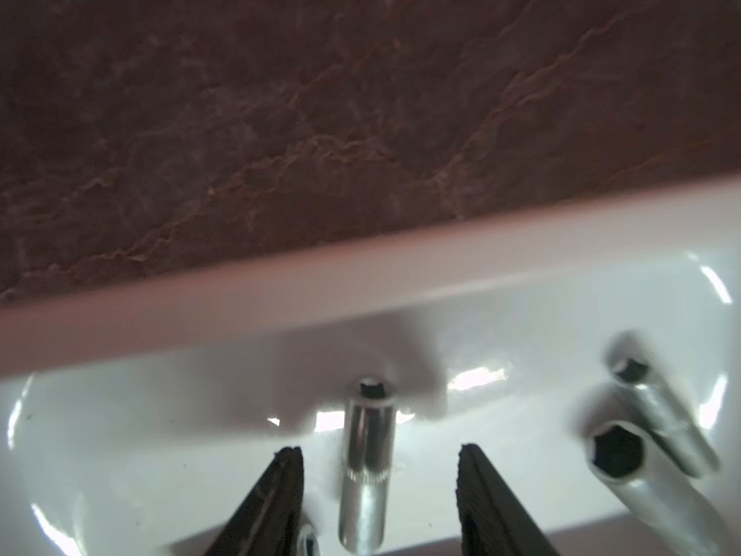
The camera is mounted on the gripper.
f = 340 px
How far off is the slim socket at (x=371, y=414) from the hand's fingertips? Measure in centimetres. Roughly 1.3 cm.
